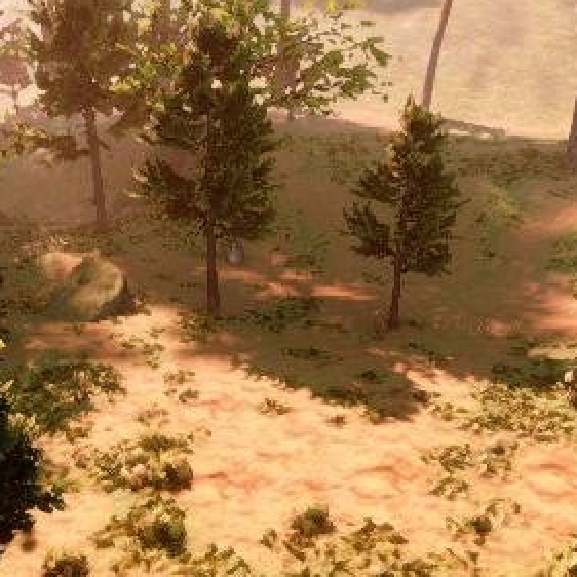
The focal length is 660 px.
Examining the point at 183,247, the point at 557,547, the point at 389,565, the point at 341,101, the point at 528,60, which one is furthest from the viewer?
the point at 528,60

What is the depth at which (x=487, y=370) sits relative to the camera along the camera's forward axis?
1693cm

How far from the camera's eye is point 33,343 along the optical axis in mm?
17660

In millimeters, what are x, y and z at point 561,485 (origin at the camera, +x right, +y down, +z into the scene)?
(4525, 3405, 12069)

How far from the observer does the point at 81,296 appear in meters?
20.3

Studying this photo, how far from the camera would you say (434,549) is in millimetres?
10035

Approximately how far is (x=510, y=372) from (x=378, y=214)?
13.0m

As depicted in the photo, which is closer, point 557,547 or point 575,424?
point 557,547

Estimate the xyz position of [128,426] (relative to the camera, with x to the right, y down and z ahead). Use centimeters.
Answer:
(-343, 291, 1337)

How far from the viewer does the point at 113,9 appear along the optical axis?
2848cm

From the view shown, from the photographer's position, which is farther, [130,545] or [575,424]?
[575,424]

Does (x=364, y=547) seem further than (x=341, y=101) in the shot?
No

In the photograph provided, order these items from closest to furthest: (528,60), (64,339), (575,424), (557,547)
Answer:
(557,547) < (575,424) < (64,339) < (528,60)

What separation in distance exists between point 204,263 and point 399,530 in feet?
56.6

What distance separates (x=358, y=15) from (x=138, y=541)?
64.8m

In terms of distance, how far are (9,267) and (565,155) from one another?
23.0m

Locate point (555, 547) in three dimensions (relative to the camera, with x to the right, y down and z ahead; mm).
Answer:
(3816, 3845, 10353)

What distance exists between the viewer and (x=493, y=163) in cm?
3098

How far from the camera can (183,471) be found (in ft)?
37.2

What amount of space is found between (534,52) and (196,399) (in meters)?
51.5

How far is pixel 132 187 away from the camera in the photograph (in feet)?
116

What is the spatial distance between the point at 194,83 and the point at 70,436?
429 inches

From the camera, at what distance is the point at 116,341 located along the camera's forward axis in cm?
1790
